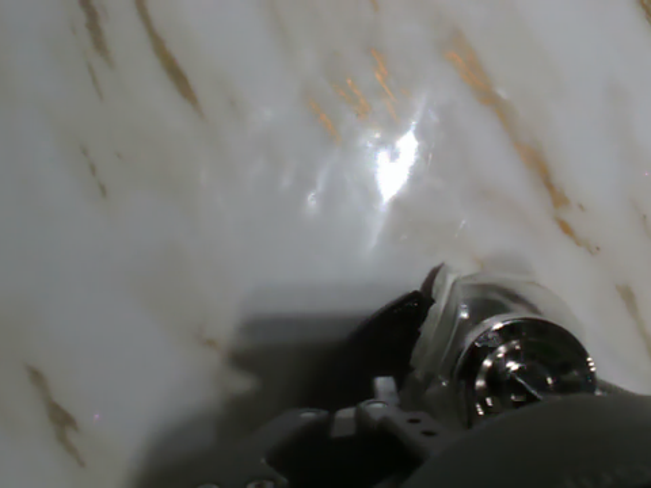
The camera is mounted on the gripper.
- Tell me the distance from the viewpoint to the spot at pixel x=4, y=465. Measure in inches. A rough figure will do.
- 12 inches
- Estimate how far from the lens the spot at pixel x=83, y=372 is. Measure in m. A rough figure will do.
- 0.31 metres
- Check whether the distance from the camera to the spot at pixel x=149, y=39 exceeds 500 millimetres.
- no
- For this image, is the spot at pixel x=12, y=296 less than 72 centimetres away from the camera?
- yes
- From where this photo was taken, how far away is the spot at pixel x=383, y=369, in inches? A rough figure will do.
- 11 inches
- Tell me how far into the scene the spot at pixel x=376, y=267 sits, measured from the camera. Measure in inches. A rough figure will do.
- 12 inches
